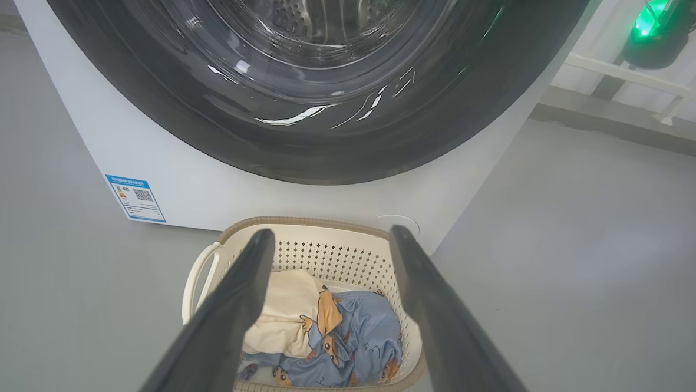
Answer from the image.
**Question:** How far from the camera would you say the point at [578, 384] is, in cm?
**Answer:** 46.5 centimeters

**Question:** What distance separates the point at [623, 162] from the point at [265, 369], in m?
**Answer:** 1.330 meters

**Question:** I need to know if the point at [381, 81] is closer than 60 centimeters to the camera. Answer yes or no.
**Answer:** yes

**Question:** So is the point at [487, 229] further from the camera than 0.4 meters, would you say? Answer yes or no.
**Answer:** yes

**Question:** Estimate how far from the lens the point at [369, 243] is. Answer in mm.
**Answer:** 453 millimeters

